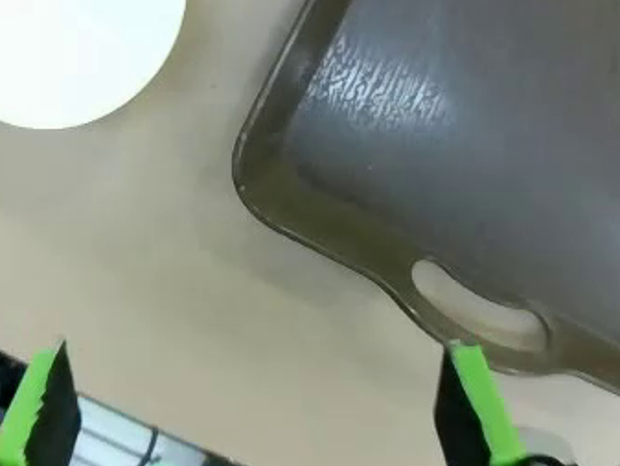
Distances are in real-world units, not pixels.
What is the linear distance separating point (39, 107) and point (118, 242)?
8.8cm

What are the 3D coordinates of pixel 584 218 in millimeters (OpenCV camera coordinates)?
(142, -6, 326)

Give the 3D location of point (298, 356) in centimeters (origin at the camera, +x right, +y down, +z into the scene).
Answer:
(-0.5, 6.3, 33.9)

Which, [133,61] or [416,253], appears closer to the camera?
[133,61]

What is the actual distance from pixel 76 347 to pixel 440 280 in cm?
18.9

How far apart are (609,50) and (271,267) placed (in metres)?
0.20

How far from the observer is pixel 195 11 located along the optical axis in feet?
0.95

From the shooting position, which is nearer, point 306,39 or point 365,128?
point 306,39

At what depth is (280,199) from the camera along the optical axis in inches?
11.82

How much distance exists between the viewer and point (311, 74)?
297 mm

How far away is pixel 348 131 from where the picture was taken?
0.31m

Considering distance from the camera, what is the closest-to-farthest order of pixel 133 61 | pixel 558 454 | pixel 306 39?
pixel 558 454
pixel 133 61
pixel 306 39

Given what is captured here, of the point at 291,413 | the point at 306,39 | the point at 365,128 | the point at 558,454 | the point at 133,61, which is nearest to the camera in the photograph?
the point at 558,454

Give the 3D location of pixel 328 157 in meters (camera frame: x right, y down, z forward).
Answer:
(0.009, -0.035, 0.309)

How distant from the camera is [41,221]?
1.022 ft

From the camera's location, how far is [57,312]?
324 mm

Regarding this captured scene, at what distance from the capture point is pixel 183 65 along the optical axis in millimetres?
296

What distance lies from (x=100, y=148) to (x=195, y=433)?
0.16 metres

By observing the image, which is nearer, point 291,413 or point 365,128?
point 365,128

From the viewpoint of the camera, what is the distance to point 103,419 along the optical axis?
1.660 feet

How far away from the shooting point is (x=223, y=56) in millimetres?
297

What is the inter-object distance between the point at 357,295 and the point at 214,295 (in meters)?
0.07

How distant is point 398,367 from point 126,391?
144 millimetres
